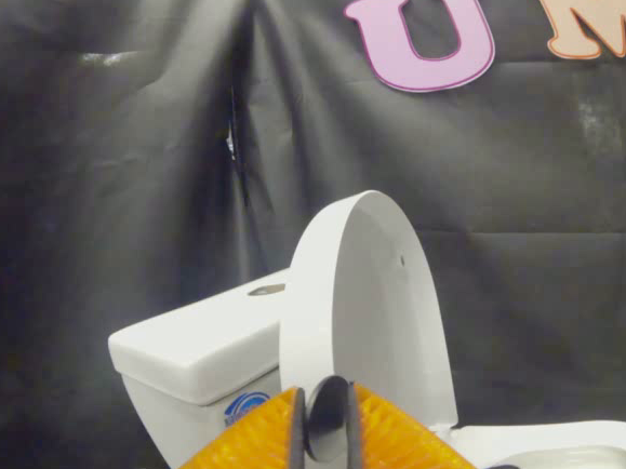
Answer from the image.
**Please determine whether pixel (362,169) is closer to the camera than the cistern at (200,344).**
No

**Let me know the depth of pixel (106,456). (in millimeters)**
421 millimeters

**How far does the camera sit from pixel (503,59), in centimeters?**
55.5 centimeters

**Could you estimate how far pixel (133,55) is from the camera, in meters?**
0.550 meters

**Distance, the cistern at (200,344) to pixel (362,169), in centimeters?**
62.7 centimeters

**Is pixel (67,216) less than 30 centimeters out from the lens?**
No

